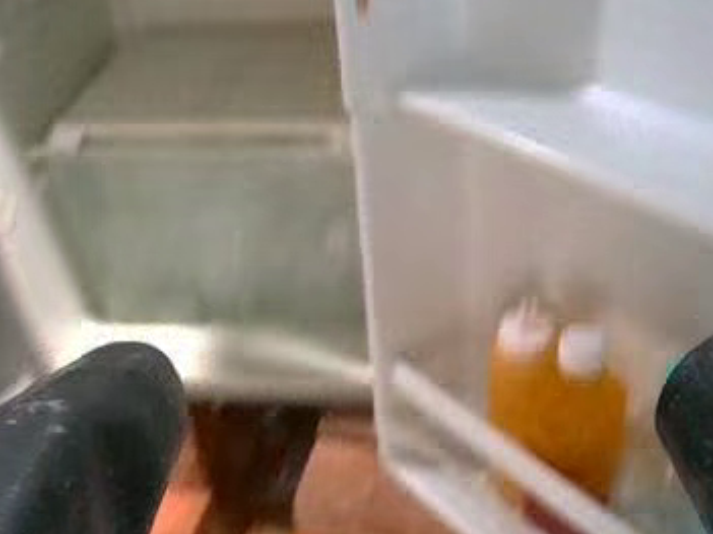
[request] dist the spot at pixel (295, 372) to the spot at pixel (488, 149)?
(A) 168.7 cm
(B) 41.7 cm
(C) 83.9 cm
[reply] B
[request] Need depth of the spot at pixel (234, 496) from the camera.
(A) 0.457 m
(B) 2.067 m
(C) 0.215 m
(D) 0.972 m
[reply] D
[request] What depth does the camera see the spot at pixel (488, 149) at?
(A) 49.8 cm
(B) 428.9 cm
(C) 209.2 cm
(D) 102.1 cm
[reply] A
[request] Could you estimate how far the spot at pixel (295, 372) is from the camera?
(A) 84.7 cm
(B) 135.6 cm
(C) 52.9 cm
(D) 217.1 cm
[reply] A
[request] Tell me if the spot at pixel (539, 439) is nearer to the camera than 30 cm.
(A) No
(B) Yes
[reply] A
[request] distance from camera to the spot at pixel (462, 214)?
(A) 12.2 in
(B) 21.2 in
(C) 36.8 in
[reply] B
